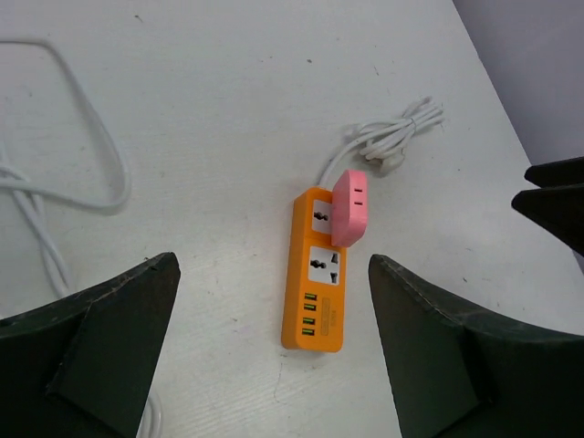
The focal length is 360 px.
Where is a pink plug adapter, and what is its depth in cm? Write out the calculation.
Position in the image: (349, 192)
Edges: (349, 170), (349, 246)
Size in pixels = 246 − 170 = 76 px
Real size ≈ 7.0 cm
Depth = focal length × real size / size in pixels = 360 × 7.0 / 76 = 33.2 cm
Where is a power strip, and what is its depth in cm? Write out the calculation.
Position in the image: (317, 264)
Edges: (311, 349), (323, 189)
Size in pixels = √((323 − 311)² + (349 − 189)²) = 160 px
Real size ≈ 15.2 cm
Depth = focal length × real size / size in pixels = 360 × 15.2 / 160 = 34.2 cm
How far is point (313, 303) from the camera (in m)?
0.327
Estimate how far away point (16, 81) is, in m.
0.304
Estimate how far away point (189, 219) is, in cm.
33.3
